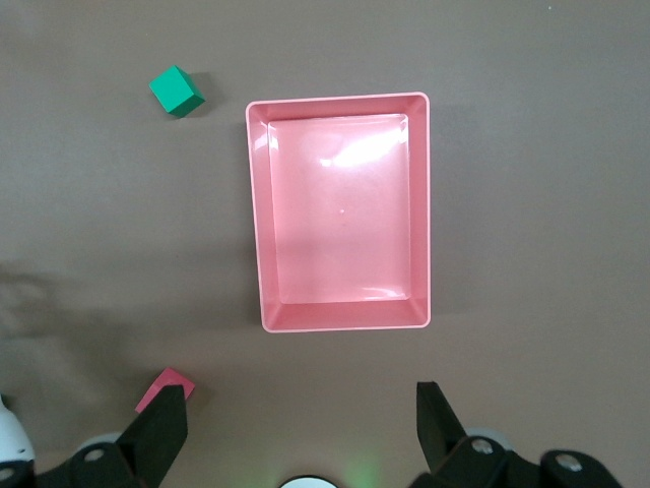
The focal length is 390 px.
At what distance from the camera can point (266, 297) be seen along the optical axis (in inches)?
23.10

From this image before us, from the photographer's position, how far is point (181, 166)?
2.070 feet

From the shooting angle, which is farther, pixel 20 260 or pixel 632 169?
pixel 20 260

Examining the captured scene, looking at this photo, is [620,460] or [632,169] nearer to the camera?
[632,169]

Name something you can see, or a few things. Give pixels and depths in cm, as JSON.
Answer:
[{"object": "green cube", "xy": [176, 92], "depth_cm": 56.3}, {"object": "pink bin", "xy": [346, 100], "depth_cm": 52.0}]

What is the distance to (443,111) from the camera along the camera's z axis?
1.965ft

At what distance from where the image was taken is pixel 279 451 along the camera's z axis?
2.339ft

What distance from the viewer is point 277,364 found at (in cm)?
68.3

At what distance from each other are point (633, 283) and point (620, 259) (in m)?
0.046

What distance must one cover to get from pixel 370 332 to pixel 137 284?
0.405 metres

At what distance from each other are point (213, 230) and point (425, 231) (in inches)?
13.29

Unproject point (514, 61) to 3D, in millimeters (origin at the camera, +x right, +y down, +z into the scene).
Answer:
(280, -275, 582)

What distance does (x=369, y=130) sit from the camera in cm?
60.9

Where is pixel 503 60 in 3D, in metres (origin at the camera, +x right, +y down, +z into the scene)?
(0.263, -0.277, 0.583)

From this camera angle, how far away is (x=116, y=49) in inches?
23.72

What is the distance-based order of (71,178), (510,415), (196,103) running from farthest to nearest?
(510,415) > (71,178) > (196,103)

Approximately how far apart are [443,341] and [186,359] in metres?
0.447

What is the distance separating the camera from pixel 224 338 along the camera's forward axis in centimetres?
67.9
